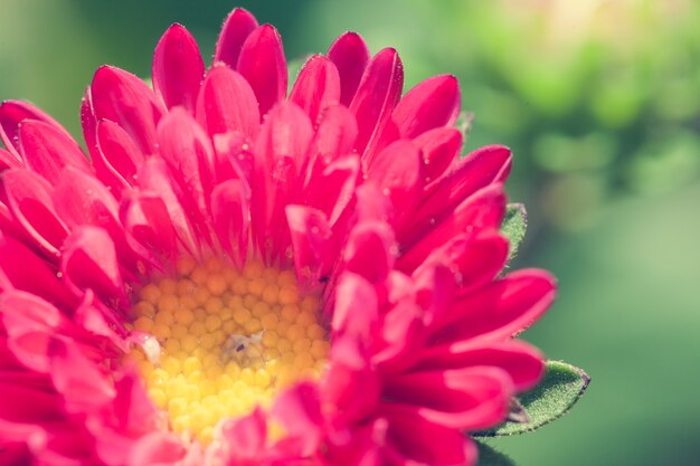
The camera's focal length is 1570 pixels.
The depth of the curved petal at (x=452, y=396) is 133 mm.
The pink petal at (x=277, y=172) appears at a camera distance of 147 mm.
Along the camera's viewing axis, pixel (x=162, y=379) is 148 mm out.
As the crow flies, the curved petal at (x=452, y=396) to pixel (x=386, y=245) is 14 mm.
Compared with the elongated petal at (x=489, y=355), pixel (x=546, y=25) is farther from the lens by 45 mm.
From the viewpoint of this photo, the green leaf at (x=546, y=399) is 146 mm away.
